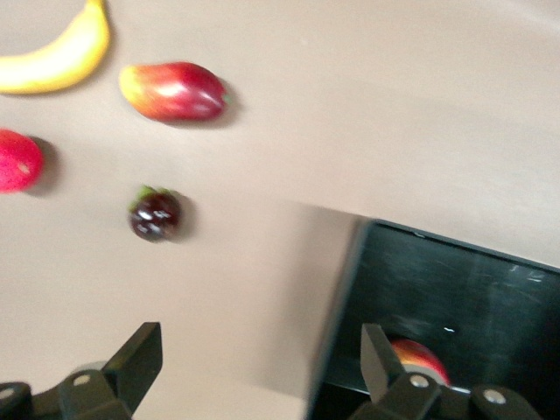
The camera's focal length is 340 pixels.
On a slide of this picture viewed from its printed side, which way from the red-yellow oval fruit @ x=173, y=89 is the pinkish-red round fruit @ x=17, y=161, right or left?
left
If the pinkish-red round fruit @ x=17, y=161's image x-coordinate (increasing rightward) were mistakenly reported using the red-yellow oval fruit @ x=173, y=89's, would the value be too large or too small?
too large
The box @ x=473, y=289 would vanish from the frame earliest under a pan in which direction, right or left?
left
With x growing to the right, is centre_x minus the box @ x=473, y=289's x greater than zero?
no
